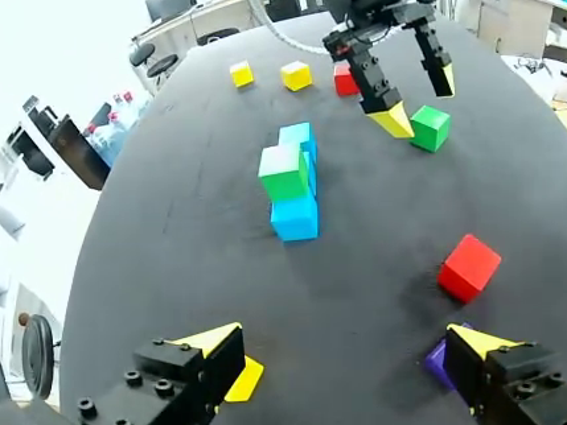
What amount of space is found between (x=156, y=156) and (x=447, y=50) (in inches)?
19.47

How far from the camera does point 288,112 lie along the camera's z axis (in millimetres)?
336

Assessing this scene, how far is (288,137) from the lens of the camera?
257 millimetres

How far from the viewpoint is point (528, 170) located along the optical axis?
0.191m

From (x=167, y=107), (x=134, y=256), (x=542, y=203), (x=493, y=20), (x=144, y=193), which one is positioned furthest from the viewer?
(x=493, y=20)

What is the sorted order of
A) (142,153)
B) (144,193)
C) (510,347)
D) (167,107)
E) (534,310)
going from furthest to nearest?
(167,107)
(142,153)
(144,193)
(534,310)
(510,347)

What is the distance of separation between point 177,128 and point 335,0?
311 mm

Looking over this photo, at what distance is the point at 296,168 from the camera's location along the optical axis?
188 mm

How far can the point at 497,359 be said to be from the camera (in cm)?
5.1

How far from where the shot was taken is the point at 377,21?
181mm

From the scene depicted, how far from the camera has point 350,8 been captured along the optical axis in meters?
0.172

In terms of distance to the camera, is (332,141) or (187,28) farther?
(187,28)

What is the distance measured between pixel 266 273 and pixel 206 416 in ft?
0.492

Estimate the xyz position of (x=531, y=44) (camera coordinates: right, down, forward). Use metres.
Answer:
(1.593, -1.240, 1.057)

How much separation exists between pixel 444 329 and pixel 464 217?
0.312 feet

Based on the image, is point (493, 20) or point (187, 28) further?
point (187, 28)

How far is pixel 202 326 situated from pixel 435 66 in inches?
12.88

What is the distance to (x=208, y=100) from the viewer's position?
43.2 centimetres

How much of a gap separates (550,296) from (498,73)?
351mm

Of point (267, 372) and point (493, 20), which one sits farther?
point (493, 20)

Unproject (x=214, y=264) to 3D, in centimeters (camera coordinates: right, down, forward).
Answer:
(-6.2, 4.5, 23.8)

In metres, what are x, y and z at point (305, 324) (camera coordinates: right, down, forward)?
(0.014, 0.078, 0.185)

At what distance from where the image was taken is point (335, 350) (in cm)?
16.8
